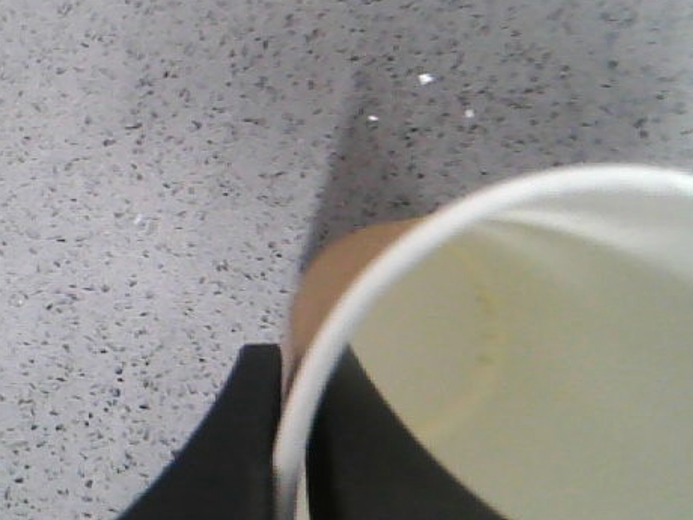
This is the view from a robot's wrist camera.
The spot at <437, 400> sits 20.9 centimeters from the camera.
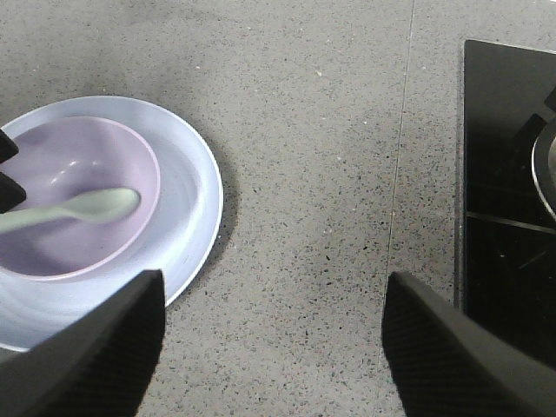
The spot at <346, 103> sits 43.5 centimeters from the camera.
